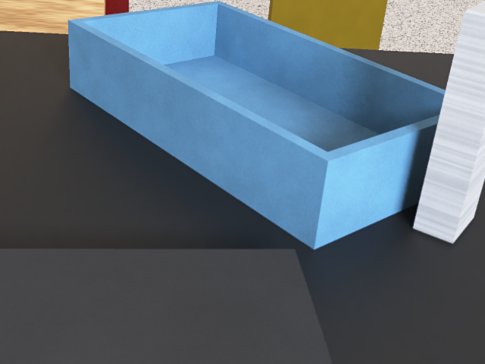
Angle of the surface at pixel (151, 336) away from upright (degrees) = 90
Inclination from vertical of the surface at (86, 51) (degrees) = 0
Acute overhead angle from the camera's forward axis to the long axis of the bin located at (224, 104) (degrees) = 43
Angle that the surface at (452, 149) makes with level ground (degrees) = 90
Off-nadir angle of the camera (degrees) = 62
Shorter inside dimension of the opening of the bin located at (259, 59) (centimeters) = 8.5
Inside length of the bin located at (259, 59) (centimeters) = 16.5
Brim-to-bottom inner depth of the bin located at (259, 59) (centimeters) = 3.0
